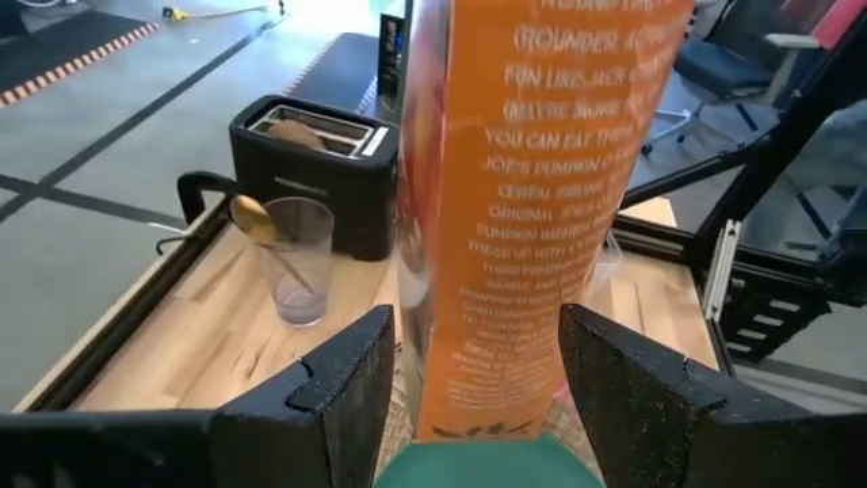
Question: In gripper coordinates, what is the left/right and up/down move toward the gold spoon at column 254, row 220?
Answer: 17.9 centimeters left; 5.7 centimeters down

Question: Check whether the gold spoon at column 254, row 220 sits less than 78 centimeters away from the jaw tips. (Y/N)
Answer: Y

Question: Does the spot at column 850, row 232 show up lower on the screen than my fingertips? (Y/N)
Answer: N

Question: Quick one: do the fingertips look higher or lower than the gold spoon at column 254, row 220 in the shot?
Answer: lower

